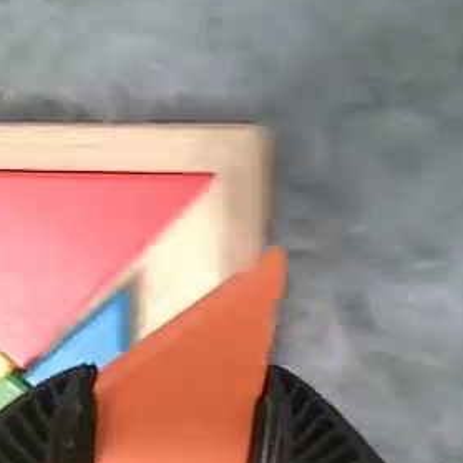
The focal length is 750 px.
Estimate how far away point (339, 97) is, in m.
0.173
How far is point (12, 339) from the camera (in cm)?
18.6
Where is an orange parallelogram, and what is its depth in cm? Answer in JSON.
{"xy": [175, 445], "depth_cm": 12.1}
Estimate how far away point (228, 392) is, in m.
0.119
